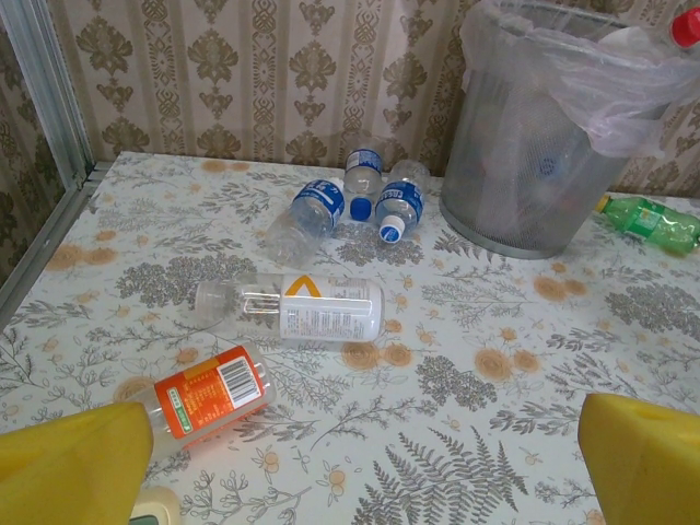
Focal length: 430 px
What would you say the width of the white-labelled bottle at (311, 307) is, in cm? 6.3
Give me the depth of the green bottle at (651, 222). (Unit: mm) 661
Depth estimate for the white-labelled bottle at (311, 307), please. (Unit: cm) 41.5
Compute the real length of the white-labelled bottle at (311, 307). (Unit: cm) 18.6
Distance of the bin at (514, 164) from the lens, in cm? 52.7
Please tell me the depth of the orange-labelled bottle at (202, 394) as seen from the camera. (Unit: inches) 13.1
